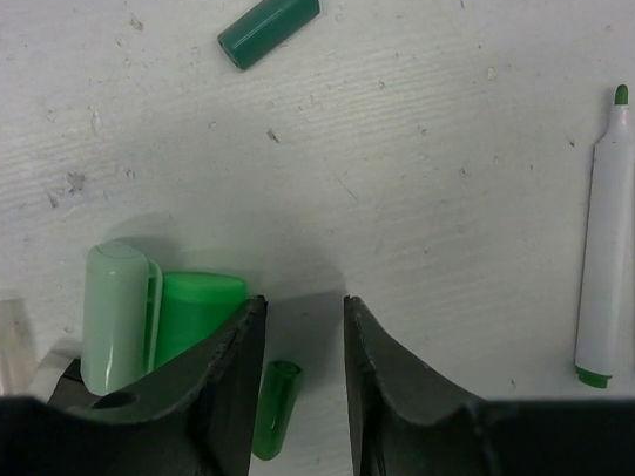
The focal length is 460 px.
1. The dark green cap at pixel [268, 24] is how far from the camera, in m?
About 0.129 meters.
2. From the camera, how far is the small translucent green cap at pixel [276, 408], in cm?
About 15.4 centimeters.
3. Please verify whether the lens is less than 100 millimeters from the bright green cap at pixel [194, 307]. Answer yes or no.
No.
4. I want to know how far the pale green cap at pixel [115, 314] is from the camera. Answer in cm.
About 13.1 centimeters.
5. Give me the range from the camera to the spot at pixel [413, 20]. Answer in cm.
About 14.4 centimeters.
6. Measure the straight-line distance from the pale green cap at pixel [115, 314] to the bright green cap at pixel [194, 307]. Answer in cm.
About 2.1 centimeters.
